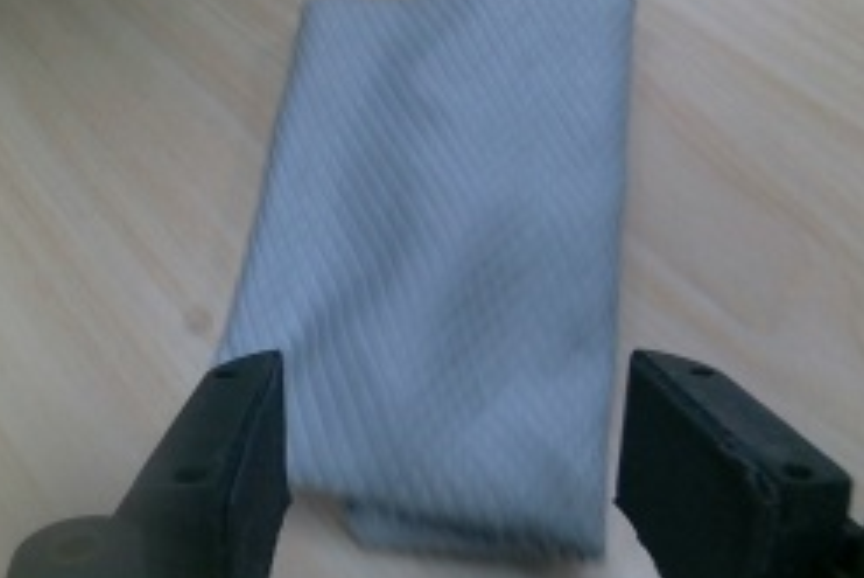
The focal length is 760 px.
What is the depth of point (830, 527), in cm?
6.9
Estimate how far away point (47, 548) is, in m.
0.064
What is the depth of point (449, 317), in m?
0.144
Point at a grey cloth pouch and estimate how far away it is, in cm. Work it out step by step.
Position in the image: (428, 292)
Endpoints: (248, 248), (618, 269)
Size in the image = sqrt((618 - 248)^2 + (269 - 248)^2) = 371 px
Actual size: about 7.5 cm
Depth = focal length * actual size / size in the image = 760 * 7.5 / 371 = 15.4 cm
